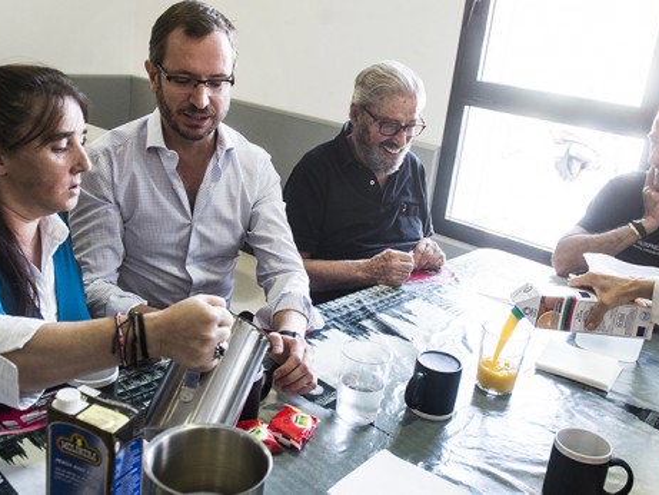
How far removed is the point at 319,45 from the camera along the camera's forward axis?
11.1ft

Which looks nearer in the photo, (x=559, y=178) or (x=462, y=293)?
(x=462, y=293)

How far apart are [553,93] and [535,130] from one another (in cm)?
24

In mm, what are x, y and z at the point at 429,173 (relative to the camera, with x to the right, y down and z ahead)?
(472, -348, 3152)

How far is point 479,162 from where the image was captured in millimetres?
3200

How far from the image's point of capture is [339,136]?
2.26 metres

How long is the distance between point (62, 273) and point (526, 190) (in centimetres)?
237

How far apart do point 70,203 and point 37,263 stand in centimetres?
14

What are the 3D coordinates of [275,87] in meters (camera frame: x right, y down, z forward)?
(-0.30, -0.87, 3.61)

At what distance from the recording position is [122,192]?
5.42 feet

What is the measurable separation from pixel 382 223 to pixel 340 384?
1.14 metres

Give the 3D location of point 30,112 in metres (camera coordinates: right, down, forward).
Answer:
(-0.51, -0.23, 1.12)

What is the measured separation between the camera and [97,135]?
3.23 m

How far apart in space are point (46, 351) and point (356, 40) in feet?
8.60

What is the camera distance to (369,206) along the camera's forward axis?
224 cm

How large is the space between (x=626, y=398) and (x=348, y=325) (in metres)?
0.62

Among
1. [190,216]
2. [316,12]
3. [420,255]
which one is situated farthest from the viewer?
[316,12]

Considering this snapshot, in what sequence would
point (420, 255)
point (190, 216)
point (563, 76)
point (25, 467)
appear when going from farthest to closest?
point (563, 76) → point (420, 255) → point (190, 216) → point (25, 467)

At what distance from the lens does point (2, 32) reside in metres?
3.62

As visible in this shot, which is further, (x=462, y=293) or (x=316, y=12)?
(x=316, y=12)

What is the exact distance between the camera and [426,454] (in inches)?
43.6

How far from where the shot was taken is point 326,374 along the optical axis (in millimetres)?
1323
